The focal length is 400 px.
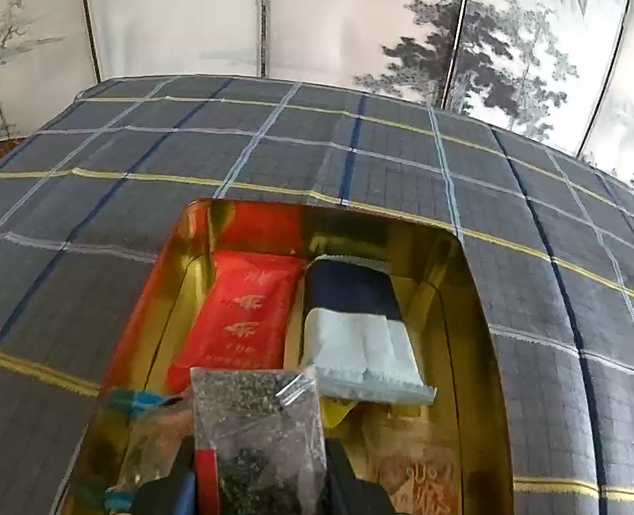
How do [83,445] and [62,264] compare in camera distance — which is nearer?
[83,445]

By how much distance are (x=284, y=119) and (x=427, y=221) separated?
0.768ft

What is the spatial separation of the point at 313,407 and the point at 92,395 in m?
0.15

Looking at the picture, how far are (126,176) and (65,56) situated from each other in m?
1.00

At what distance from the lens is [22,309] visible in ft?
0.73

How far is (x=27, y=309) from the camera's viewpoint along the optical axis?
0.23 meters

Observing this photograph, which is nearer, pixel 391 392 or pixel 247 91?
pixel 391 392

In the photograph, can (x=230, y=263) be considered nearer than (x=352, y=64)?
Yes

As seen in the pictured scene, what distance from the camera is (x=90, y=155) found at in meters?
0.39

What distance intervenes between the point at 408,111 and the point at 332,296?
0.44 metres

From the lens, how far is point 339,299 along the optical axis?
21.8 cm

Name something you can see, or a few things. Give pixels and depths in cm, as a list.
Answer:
- red packet (242, 315): 22.1 cm
- gold tin (483, 347): 19.1 cm

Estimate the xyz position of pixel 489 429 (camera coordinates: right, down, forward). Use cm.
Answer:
(8.4, 7.6, 16.3)

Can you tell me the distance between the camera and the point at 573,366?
24.6 cm

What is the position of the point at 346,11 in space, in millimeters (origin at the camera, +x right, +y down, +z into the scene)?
(97, -643, 891)

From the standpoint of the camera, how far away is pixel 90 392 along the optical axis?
18.7cm

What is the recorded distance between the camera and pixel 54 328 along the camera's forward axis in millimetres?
216

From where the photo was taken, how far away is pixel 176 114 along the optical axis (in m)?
0.48
